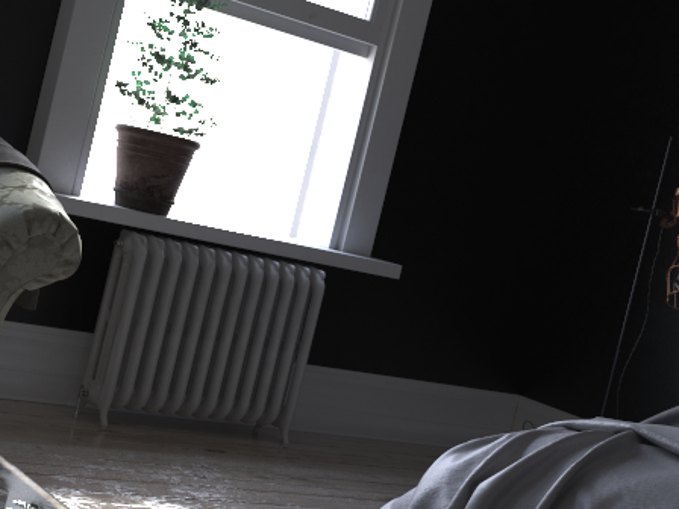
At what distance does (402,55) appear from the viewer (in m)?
6.47

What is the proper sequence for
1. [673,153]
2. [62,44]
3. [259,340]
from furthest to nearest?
[673,153] > [259,340] > [62,44]

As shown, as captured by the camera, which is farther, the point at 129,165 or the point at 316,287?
the point at 316,287

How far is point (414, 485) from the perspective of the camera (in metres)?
6.03

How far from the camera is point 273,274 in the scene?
234 inches

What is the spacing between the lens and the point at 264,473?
5.49 m

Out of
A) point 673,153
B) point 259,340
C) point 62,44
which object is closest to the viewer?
point 62,44

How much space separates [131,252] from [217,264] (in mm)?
433

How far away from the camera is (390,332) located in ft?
22.7

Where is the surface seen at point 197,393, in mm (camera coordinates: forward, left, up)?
(5800, 614, -600)

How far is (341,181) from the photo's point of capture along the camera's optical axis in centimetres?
645

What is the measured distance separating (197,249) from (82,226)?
1.71 ft

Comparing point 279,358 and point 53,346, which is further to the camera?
point 279,358

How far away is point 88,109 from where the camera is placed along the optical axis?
5.50 meters

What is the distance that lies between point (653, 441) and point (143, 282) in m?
2.44

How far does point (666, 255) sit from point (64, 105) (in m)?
3.23

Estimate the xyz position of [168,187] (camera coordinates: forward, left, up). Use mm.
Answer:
(5619, 718, 284)

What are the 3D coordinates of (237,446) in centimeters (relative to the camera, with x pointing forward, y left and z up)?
(589, 45, -84)

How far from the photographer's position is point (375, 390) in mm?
6905

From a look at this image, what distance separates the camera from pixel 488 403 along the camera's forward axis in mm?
7418

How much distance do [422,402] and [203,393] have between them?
1.58 meters

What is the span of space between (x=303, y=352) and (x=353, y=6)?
5.35 ft

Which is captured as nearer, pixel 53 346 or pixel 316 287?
pixel 53 346
